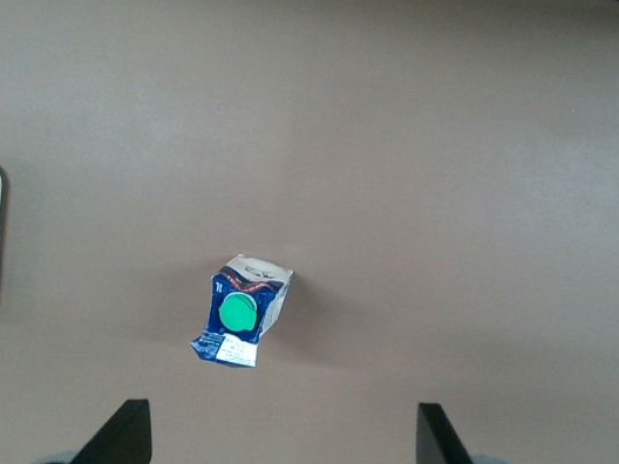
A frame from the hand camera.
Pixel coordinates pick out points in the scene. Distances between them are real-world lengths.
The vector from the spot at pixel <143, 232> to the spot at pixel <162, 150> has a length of 0.11 m.
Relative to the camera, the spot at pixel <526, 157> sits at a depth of 0.58 m.
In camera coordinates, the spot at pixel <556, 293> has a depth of 0.58 m.
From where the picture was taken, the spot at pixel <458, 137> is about 0.58 m away.
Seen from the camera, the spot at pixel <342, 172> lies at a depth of 0.59 m.
